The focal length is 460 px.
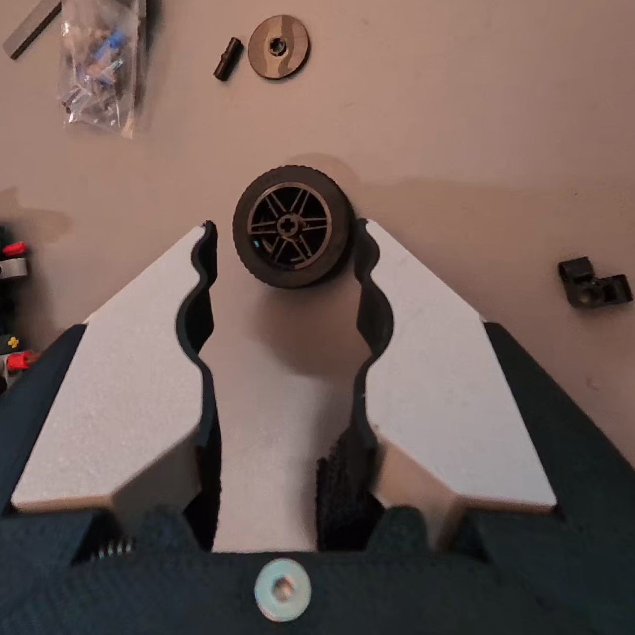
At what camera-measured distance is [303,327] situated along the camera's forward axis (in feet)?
0.559

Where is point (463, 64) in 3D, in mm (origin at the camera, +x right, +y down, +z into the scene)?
(49, -87, 150)

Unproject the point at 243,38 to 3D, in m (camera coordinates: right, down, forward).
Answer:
(-0.030, -0.110, 0.165)

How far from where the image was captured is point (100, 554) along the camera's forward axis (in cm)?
6.3

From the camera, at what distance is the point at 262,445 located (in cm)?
17.7

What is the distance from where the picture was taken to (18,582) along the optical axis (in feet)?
0.178

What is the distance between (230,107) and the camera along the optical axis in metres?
0.169

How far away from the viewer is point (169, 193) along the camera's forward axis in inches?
6.99

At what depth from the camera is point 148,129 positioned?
177mm

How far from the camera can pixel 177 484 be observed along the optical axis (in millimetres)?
71

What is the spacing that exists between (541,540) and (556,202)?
11.8 centimetres

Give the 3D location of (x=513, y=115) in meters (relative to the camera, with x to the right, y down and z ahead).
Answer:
(0.064, -0.068, 0.149)

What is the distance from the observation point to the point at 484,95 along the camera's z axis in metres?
0.150
